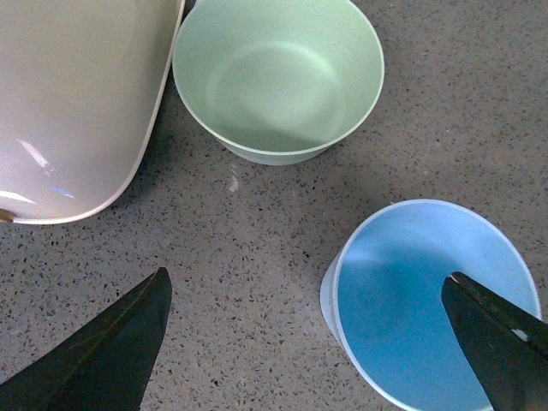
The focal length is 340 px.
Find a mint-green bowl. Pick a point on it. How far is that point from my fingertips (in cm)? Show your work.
Where the fingertips would meet: at (303, 282), depth ≈ 10.2 cm
Mint-green bowl: at (280, 77), depth ≈ 23.7 cm
Ahead = object depth − fingertip depth = 23.7 − 10.2 = 13.5 cm
Right of the fingertips ≈ -0.4 cm
Down from the fingertips ≈ -11.4 cm
Distance = √(ahead² + right² + down²) = √(13.5² + (-0.4)² + (-11.4)²) = 17.7 cm
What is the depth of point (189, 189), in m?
0.216
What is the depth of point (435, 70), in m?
0.255
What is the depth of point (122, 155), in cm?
18.2
